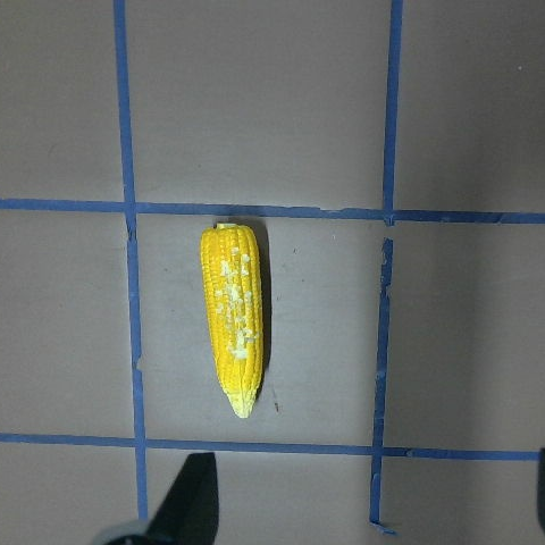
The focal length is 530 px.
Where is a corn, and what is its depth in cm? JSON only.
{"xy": [236, 317], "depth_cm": 45.6}
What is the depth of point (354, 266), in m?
0.49
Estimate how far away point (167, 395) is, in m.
0.52
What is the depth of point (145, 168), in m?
0.48
